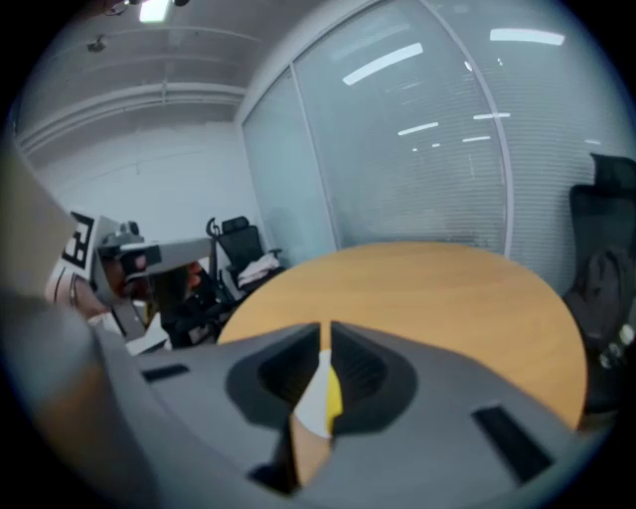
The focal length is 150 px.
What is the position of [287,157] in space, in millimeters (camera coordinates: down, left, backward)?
(-821, 290, -1172)

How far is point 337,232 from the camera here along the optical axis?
3.641ft

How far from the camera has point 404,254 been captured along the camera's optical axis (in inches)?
23.94

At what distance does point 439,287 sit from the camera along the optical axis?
344 mm

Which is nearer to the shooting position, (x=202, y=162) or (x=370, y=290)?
(x=370, y=290)

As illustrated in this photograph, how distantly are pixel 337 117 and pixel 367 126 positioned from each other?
226 mm

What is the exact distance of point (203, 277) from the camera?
1053 millimetres

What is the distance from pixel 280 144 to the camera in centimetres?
116.9

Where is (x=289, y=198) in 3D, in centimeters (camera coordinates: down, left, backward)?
(-49.7, 29.1, -134.2)

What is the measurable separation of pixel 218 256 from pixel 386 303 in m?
1.867

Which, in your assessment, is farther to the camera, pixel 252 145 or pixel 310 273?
pixel 252 145

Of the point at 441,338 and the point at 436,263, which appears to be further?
the point at 436,263

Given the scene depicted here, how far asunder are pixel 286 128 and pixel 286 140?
10.5 cm

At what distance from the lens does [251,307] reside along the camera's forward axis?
454 mm

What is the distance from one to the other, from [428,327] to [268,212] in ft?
5.810

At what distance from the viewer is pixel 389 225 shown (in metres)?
0.824

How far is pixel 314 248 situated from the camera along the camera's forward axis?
1.353m
